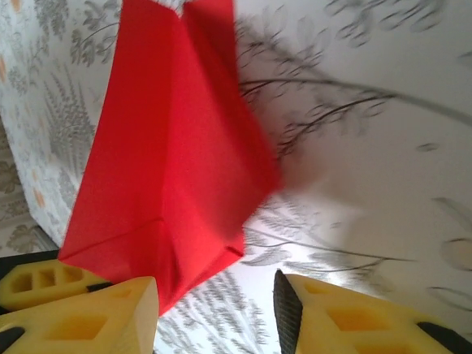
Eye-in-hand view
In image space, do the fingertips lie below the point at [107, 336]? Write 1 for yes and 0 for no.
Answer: 0
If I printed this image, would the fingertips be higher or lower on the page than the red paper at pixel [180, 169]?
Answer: lower
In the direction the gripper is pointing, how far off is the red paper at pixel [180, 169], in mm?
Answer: 45 mm
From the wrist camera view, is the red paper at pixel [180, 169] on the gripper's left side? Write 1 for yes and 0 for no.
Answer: 1
